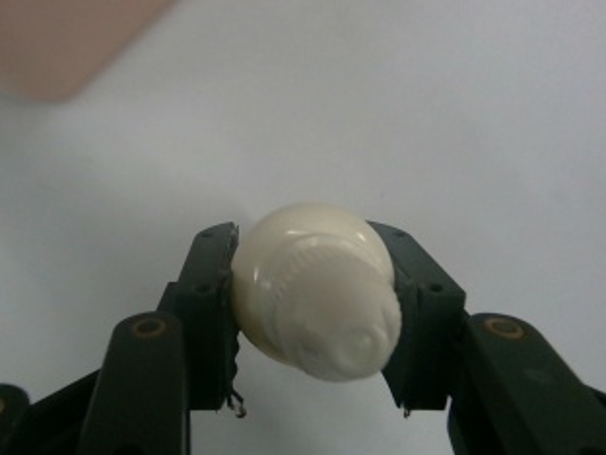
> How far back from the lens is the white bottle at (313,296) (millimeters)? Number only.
72
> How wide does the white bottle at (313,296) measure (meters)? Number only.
0.03
